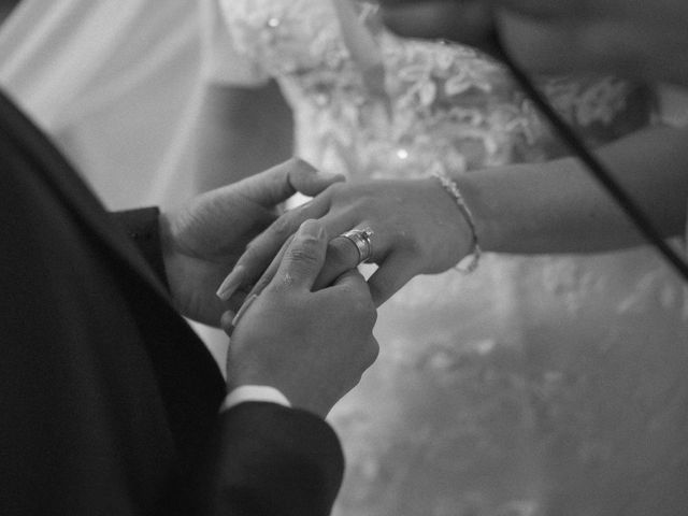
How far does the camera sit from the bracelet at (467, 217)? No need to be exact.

Around 82 cm.

